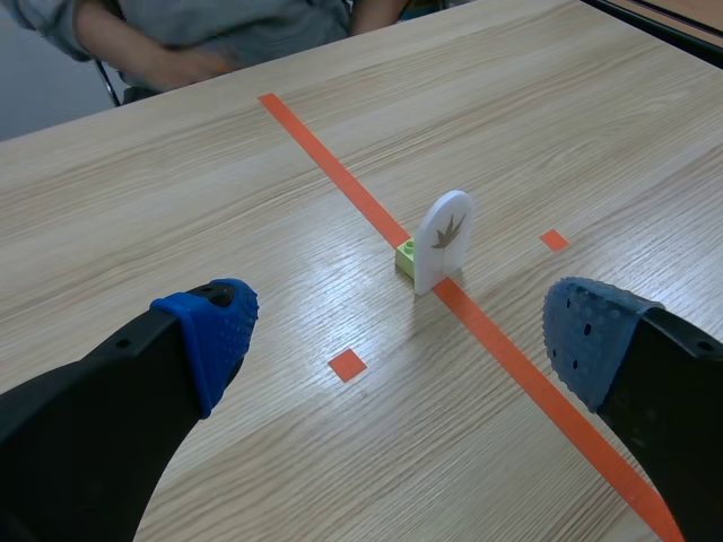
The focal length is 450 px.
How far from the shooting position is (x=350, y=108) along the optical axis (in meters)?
0.468

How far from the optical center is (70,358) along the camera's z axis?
30.4 centimetres

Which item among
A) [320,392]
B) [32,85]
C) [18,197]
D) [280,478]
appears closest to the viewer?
[280,478]

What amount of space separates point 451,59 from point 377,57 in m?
0.088

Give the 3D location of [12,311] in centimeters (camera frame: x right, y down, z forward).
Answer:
(-25.9, 2.3, 32.3)

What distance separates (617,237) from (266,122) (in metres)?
0.350

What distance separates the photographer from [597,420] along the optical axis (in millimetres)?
292

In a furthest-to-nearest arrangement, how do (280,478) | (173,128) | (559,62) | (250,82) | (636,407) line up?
1. (559,62)
2. (250,82)
3. (173,128)
4. (280,478)
5. (636,407)

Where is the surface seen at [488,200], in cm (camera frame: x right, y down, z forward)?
(11.1, -7.2, 40.1)

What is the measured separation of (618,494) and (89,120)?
1.815 ft

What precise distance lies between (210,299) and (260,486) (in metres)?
0.206

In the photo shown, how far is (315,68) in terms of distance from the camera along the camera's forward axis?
0.506m

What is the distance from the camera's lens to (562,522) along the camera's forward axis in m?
0.259

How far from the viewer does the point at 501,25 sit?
575mm

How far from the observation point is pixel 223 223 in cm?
37.6

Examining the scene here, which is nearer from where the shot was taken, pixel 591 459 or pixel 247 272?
pixel 591 459

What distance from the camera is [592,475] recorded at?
274 millimetres

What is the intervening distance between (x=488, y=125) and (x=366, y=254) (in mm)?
212

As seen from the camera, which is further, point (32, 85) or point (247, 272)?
point (32, 85)

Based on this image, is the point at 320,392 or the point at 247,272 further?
the point at 247,272

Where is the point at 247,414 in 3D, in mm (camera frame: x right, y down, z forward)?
(-76, 88, 288)

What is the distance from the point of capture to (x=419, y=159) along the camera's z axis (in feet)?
1.403

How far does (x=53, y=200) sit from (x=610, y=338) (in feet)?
1.453
